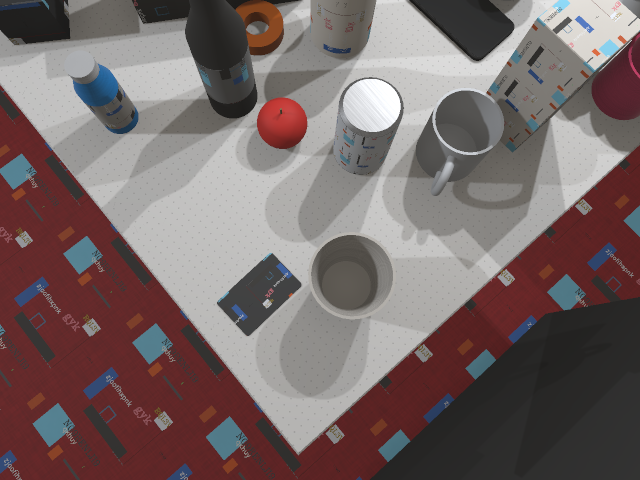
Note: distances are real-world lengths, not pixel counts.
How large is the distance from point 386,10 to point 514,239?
338 mm

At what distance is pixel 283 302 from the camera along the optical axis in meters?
0.62

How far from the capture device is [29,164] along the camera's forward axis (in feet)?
5.21

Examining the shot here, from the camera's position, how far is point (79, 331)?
1.49 m

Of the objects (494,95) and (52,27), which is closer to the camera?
(494,95)

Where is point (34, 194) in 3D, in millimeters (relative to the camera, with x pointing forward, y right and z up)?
(1570, -833, 133)

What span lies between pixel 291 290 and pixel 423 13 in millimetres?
399

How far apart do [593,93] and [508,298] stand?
95.0 centimetres

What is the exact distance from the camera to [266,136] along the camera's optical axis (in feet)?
2.03

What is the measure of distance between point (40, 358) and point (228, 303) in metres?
1.11

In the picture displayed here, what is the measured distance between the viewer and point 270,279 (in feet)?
2.04

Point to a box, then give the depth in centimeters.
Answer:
(558, 62), 50.1 centimeters

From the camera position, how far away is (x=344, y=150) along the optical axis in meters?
0.60

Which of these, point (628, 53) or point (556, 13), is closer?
point (556, 13)

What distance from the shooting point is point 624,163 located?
163.8 centimetres

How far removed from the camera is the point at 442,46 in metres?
0.69

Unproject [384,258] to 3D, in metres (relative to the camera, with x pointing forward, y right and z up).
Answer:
(0.559, 0.067, -0.019)

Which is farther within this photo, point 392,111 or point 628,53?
point 628,53
